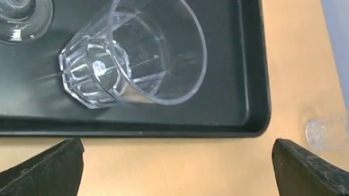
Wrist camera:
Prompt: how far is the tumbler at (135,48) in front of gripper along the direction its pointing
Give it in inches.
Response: 5.5in

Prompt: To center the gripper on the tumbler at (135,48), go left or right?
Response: left

